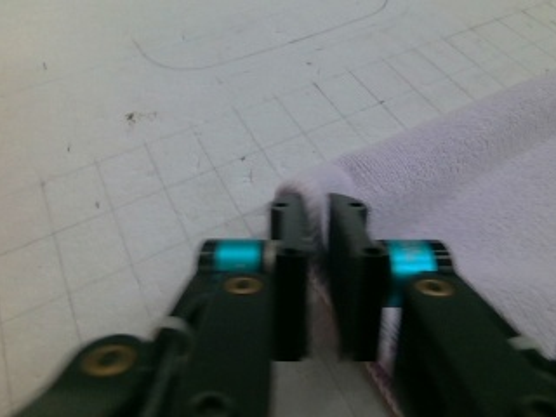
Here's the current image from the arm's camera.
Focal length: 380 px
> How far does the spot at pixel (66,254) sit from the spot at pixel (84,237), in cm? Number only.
0.8
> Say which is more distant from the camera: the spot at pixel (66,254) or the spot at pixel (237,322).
spot at pixel (66,254)
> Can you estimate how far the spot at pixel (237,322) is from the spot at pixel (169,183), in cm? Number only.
9.1
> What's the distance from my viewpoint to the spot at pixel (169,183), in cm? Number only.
14.0
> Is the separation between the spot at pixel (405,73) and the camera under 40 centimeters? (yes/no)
Yes
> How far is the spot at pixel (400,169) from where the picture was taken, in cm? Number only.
12.9
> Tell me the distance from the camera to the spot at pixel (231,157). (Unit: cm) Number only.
14.8
